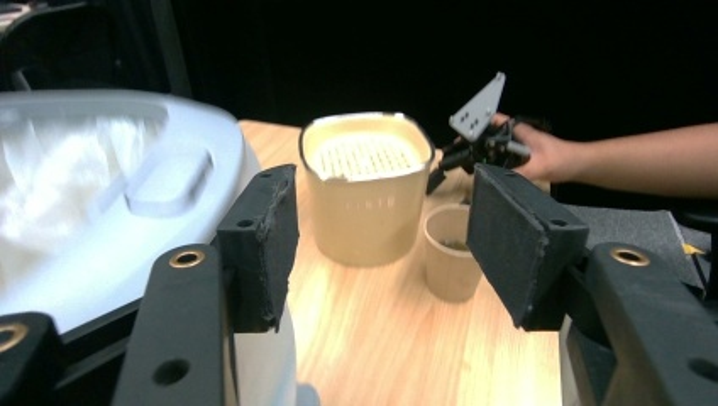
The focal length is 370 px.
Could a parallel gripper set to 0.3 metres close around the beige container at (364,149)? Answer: yes
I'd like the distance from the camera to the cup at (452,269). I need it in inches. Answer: The depth of the cup at (452,269) is 13.8 inches.
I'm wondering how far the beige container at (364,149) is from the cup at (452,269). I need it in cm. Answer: The cup at (452,269) and the beige container at (364,149) are 17.6 centimetres apart.
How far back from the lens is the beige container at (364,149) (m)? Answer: The z-distance from the camera to the beige container at (364,149) is 0.440 metres.
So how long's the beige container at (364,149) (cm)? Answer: A ruler laid along the beige container at (364,149) would read about 18.6 centimetres.
